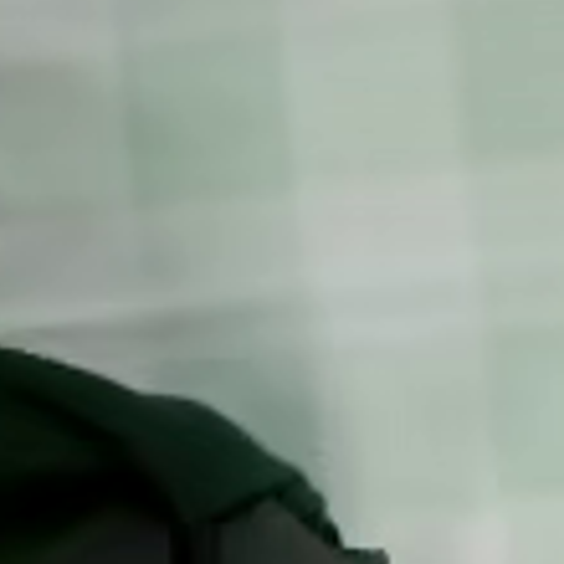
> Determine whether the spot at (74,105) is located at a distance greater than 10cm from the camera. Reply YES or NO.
YES
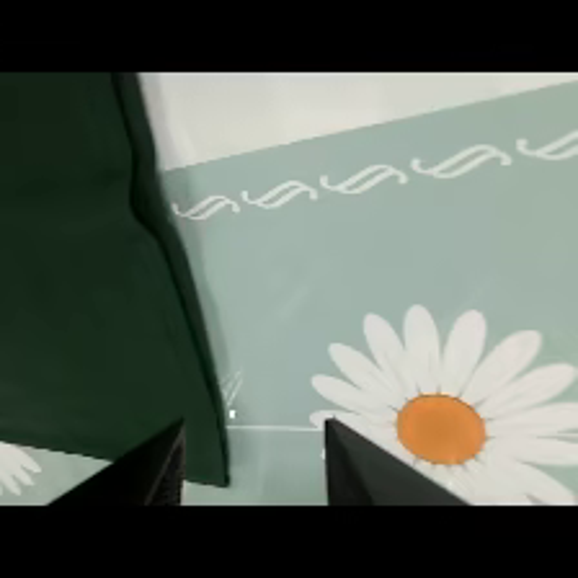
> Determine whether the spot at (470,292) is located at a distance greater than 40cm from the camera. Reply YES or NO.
NO
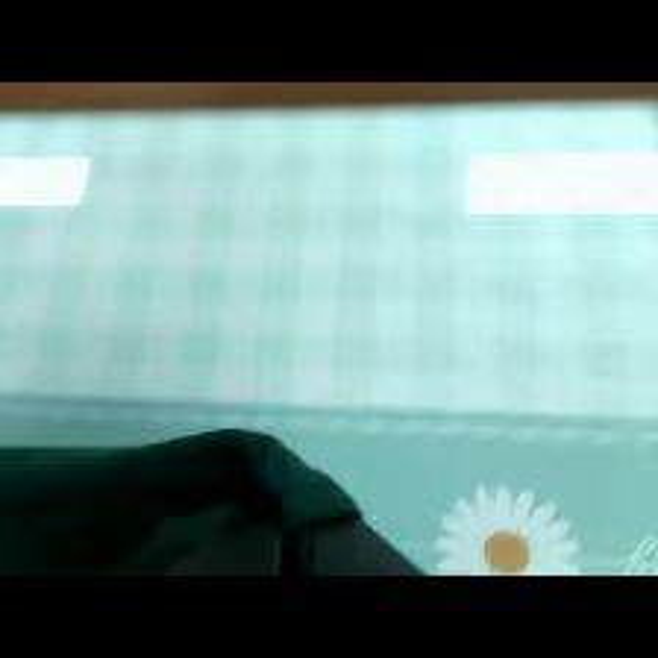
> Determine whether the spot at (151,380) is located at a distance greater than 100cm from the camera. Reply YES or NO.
NO
